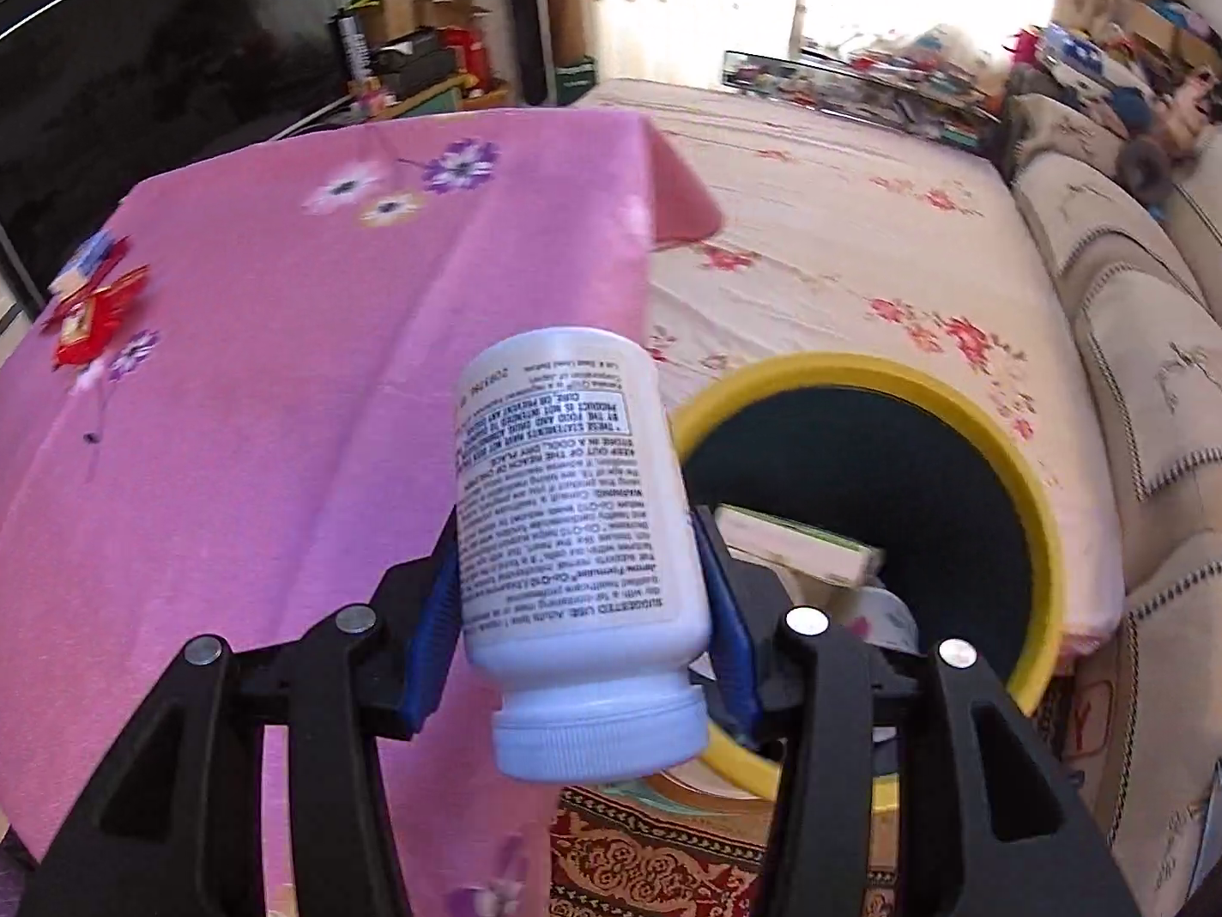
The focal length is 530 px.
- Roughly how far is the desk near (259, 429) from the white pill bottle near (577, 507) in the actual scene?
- approx 18.9 cm
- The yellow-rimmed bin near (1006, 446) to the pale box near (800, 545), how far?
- Just about 13.8 cm.
